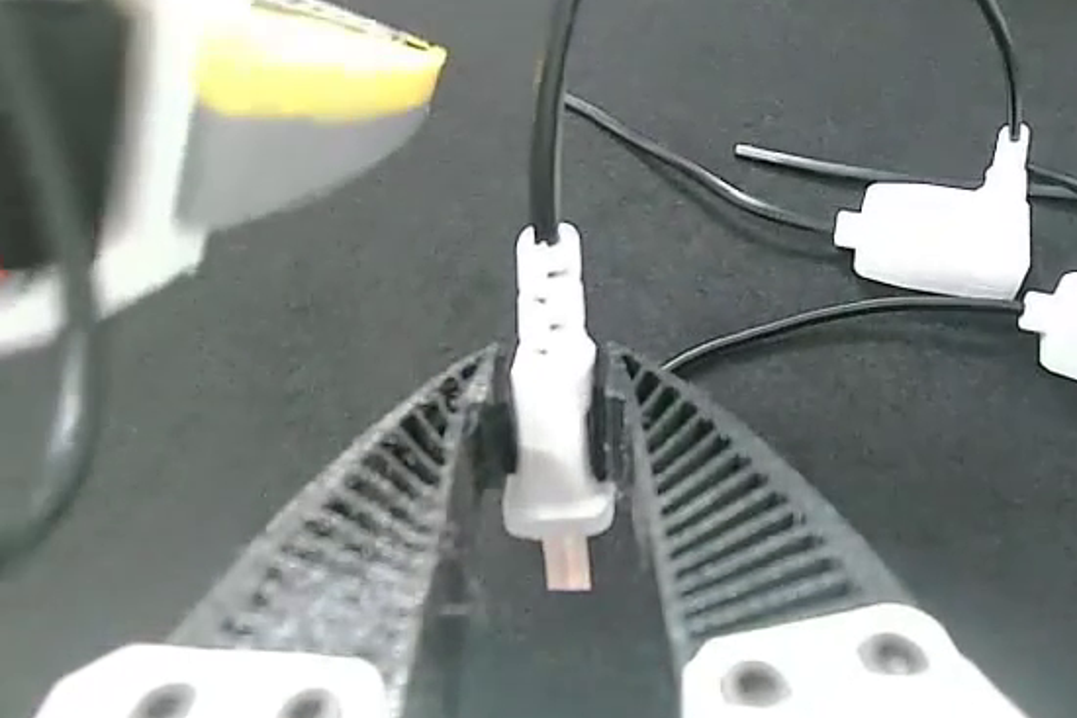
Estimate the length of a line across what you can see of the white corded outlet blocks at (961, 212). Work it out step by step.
Physical size: about 5.6 cm
Endpoints: (839, 212), (1029, 212)
Size in pixels = 1029 - 839 = 190 px
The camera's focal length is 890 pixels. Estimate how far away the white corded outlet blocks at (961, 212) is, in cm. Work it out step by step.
Distance from the camera = focal length * physical size / size in pixels = 890 * 5.6 / 190 = 26.2 cm
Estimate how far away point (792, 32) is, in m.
0.369
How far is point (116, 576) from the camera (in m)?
0.241
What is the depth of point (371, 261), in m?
0.305
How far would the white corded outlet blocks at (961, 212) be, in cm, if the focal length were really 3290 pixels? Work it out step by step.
Distance from the camera = focal length * physical size / size in pixels = 3290 * 5.6 / 190 = 97.0 cm
